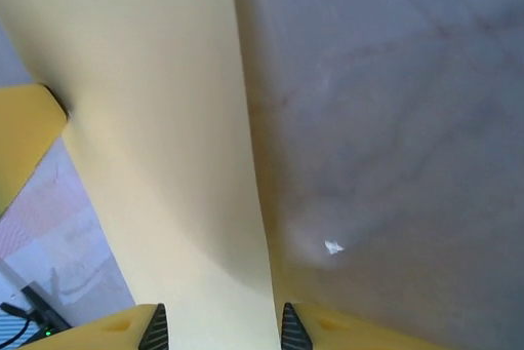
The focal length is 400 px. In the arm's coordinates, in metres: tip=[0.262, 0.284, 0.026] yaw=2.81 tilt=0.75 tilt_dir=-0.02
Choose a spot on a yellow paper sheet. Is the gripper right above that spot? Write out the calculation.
Yellow paper sheet: at (116, 13)
Where the gripper would land: (267, 278)
Offset right in the picture ≈ -0.044 m
Offset up in the picture ≈ 0.058 m
Picture right, in the arm's axes = (cos(yaw), sin(yaw)) = (cos(2.81), sin(2.81)) = (-0.946, 0.326)
Picture up, in the arm's axes = (-sin(yaw), cos(yaw)) = (-0.326, -0.946)
Move = offset right · picture right + offset up · picture up = -0.044 · (-0.946, 0.326) + 0.058 · (-0.326, -0.946) = (0.023, -0.069) m
New position = tip + move = (0.262, 0.284) + (0.023, -0.069) = (0.285, 0.215) m
Distance to move = √(0.023² + (-0.069)²) = 0.073 m
Lined up (within 0.02 m)? 0.073 ≥ 0.02, so no
